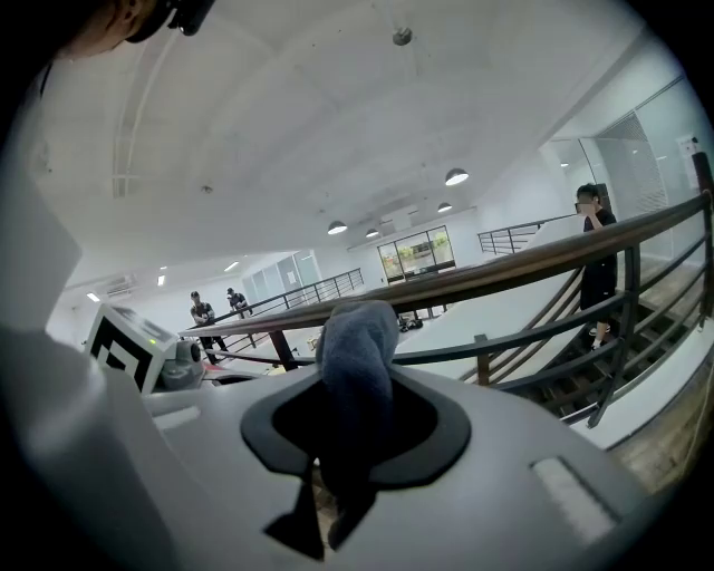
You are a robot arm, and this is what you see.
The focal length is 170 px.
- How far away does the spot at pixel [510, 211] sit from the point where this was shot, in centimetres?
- The camera is 333.9 cm from the spot at pixel [510, 211].
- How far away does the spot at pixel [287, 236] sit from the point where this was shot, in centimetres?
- The camera is 451.1 cm from the spot at pixel [287, 236].
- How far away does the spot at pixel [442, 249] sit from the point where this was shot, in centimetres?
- The camera is 719.7 cm from the spot at pixel [442, 249].
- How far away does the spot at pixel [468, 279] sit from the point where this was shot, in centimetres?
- The camera is 37.2 cm from the spot at pixel [468, 279].
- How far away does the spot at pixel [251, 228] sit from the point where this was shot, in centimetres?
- The camera is 342.2 cm from the spot at pixel [251, 228].
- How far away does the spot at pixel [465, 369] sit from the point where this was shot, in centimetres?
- The camera is 173.0 cm from the spot at pixel [465, 369].
